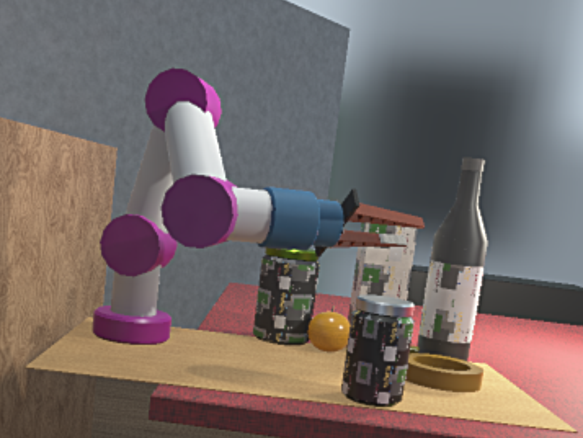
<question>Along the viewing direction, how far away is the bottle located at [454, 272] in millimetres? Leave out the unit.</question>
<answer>1078</answer>
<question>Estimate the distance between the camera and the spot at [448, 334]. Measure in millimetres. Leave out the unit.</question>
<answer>1080</answer>
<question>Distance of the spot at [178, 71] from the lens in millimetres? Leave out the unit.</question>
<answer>963</answer>
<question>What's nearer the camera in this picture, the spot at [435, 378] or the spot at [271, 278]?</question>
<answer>spot at [435, 378]</answer>
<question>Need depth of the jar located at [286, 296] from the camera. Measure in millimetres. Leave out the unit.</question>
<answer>1093</answer>
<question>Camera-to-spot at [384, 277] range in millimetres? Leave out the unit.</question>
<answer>1100</answer>
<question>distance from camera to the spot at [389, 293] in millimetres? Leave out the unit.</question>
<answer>1102</answer>
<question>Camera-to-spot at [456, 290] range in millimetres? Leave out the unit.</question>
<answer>1078</answer>
